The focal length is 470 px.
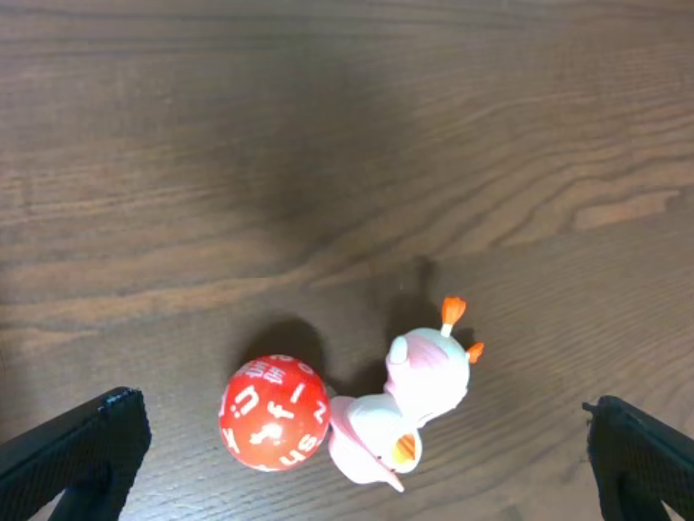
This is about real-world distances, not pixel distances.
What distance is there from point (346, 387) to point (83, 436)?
0.825 feet

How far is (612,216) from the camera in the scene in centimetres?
39.4

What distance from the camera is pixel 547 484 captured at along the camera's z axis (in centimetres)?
33.4

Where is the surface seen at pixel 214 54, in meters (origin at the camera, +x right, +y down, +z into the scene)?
(-0.099, -0.155, 0.355)

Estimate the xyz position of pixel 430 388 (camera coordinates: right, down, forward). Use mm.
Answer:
(51, 77, 282)

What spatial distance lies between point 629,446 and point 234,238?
285 mm

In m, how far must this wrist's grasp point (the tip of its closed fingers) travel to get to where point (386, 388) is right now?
0.204

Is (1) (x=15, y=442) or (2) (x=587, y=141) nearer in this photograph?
(1) (x=15, y=442)

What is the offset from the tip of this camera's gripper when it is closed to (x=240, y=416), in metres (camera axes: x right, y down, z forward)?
(-0.059, 0.048, 0.156)

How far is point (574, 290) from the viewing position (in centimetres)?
37.2

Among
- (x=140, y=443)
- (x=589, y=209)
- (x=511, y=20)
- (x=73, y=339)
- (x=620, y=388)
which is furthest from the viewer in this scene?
(x=511, y=20)

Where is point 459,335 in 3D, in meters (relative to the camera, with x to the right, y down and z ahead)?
(0.083, 0.055, 0.345)

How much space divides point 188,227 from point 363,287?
0.420 feet

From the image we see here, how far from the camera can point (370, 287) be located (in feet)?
1.114

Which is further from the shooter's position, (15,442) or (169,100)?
(169,100)

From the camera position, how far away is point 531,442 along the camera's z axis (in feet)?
1.110

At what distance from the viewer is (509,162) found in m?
0.385

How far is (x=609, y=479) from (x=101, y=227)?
317 mm

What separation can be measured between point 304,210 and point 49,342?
0.597 ft

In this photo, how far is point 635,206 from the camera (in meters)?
0.401

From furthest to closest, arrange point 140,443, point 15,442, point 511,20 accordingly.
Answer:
point 511,20, point 140,443, point 15,442

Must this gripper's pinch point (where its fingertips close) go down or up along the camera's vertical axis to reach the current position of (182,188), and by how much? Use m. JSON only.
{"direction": "up", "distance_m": 0.084}

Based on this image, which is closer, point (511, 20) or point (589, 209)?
point (589, 209)

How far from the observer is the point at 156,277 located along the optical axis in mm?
313

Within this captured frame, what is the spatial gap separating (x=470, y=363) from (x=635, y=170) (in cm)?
23.9

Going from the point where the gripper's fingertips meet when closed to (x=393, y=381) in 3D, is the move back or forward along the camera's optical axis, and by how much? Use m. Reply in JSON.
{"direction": "forward", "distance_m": 0.193}

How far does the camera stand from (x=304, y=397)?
0.257m
